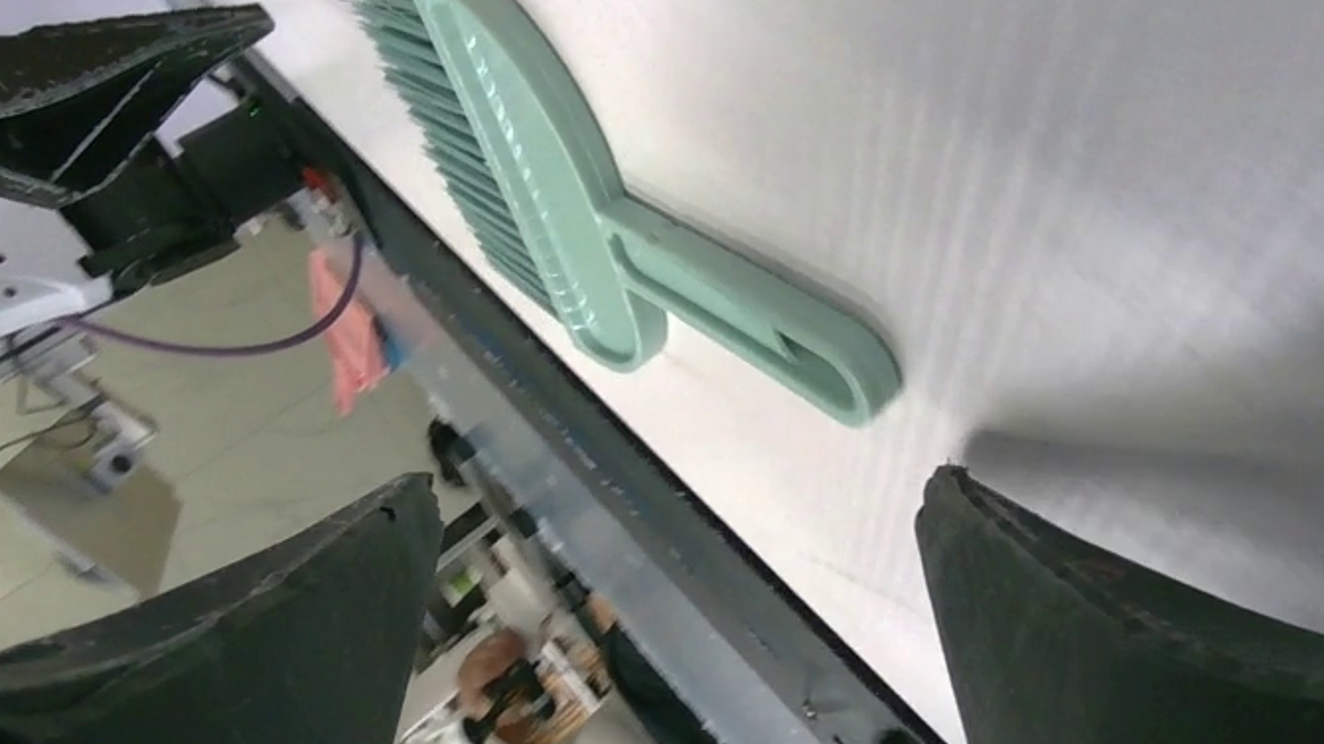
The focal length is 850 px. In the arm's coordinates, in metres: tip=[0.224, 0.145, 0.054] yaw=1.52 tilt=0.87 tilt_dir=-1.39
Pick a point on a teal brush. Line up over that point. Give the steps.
Teal brush: at (608, 261)
Spot straight below the gripper: (822, 373)
Offset right in the image ≈ -0.072 m
Offset up in the image ≈ -0.039 m (measured parallel to the ground, though from here the point appears above the landing spot)
Image right, in the arm's axes = (cos(yaw), sin(yaw)) = (cos(1.52), sin(1.52)) = (0.051, 0.999)
Image up, in the arm's axes = (-sin(yaw), cos(yaw)) = (-0.999, 0.051)
Move = offset right × image right + offset up × image up = -0.072 × (0.051, 0.999) + (-0.039) × (-0.999, 0.051) = (0.035, -0.074) m
New position = tip + move = (0.224, 0.145) + (0.035, -0.074) = (0.259, 0.071) m
Length of the move = √(0.035² + (-0.074)²) = 0.082 m
Lined up before moving (within 0.02 m)? 0.082 ≥ 0.02, so no
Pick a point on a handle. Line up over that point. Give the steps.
Handle: at (752, 310)
Spot straight below the gripper: (822, 373)
Offset right in the image ≈ -0.019 m
Offset up in the image ≈ -0.001 m
Image right, in the arm's axes = (cos(yaw), sin(yaw)) = (cos(1.52), sin(1.52)) = (0.051, 0.999)
Image up, in the arm's axes = (-sin(yaw), cos(yaw)) = (-0.999, 0.051)
Move = offset right × image right + offset up × image up = -0.019 × (0.051, 0.999) + (-0.001) × (-0.999, 0.051) = (0.000, -0.019) m
New position = tip + move = (0.224, 0.145) + (0.000, -0.019) = (0.224, 0.126) m
Length of the move = √(0.000² + (-0.019)²) = 0.019 m
Lined up before moving (within 0.02 m)? 0.019 < 0.02, so yes
